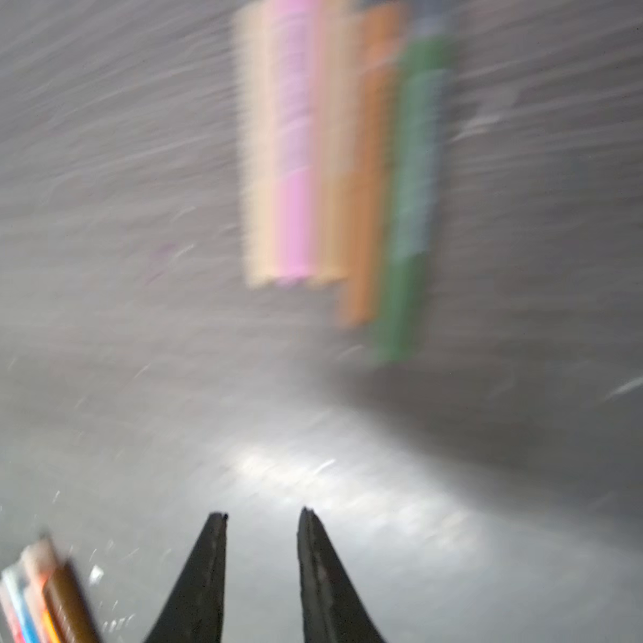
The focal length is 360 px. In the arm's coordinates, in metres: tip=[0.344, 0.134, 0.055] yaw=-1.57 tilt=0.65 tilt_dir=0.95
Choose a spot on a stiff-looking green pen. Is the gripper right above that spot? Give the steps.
Stiff-looking green pen: at (425, 57)
Where the gripper would land: (327, 458)
Error right in the picture ≈ 0.029 m
Error up in the picture ≈ 0.120 m
Picture right, in the arm's axes = (cos(yaw), sin(yaw)) = (cos(-1.57), sin(-1.57)) = (0.001, -1.000)
Picture up, in the arm's axes = (-sin(yaw), cos(yaw)) = (1.000, 0.001)
Move = error right * picture right + error up * picture up = 0.029 * (0.001, -1.000) + 0.120 * (1.000, 0.001) = (0.120, -0.029) m
New position = tip + move = (0.344, 0.134) + (0.120, -0.029) = (0.464, 0.105) m
Distance to move = sqrt(0.120^2 + (-0.029)^2) = 0.123 m
Lined up (within 0.02 m)? 0.123 >= 0.02, so no
